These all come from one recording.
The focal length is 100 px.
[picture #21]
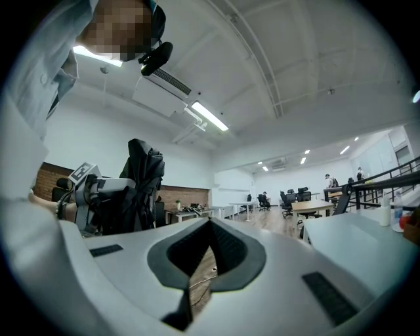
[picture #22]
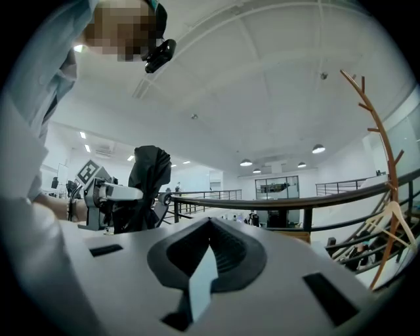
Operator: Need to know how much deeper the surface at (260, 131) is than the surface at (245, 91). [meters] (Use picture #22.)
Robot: 1.76 meters
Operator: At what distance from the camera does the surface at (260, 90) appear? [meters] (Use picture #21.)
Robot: 1.90 meters
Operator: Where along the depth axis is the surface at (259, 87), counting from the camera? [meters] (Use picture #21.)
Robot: 1.80 meters
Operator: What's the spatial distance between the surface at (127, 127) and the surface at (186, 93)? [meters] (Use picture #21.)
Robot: 1.90 meters
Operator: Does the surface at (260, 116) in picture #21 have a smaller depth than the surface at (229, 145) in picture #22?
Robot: yes
